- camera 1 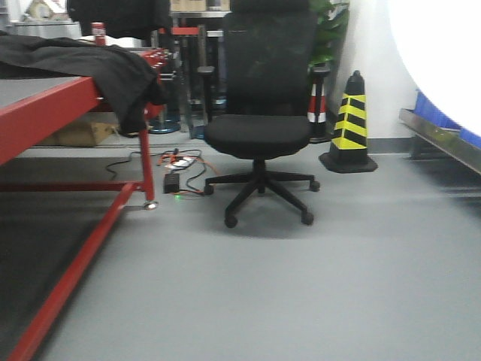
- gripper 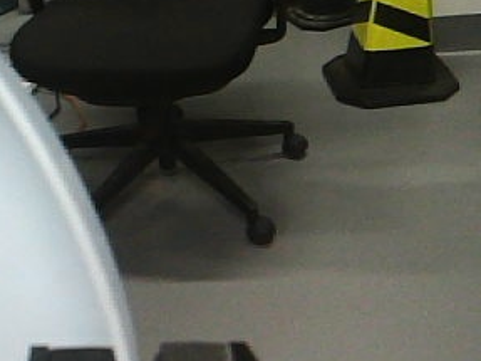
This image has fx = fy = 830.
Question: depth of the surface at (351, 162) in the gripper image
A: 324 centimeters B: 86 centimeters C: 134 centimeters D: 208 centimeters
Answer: D: 208 centimeters

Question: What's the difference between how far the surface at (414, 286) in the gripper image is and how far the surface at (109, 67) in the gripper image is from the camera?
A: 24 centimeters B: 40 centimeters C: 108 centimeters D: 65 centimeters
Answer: A: 24 centimeters

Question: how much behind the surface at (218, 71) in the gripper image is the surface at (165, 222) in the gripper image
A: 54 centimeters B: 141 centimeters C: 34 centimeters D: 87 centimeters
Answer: C: 34 centimeters

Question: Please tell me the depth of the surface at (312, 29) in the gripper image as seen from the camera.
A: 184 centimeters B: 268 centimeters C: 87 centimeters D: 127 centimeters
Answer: B: 268 centimeters

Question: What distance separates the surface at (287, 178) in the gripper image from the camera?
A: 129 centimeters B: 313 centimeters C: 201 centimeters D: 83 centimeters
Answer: C: 201 centimeters

